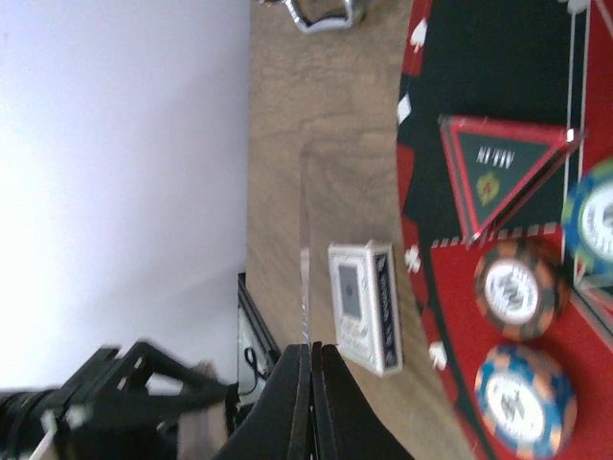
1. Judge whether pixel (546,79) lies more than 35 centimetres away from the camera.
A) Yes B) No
B) No
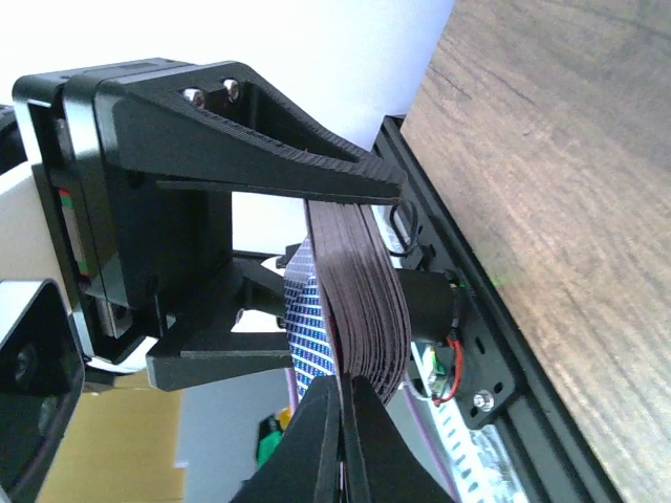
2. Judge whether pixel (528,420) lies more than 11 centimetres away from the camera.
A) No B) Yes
B) Yes
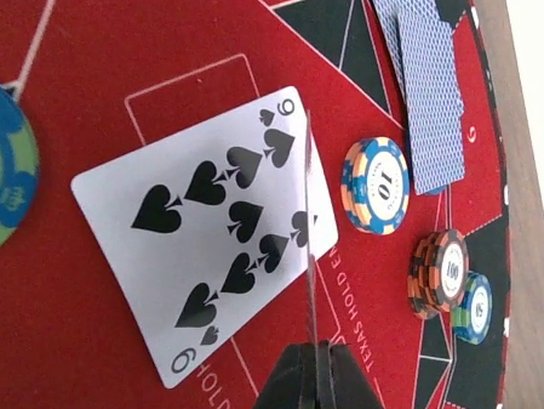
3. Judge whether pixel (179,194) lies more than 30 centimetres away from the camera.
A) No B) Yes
A) No
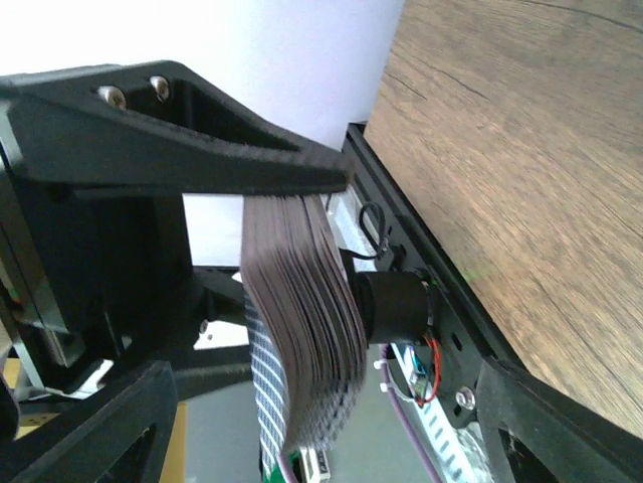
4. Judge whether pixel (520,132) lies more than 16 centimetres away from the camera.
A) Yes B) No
A) Yes
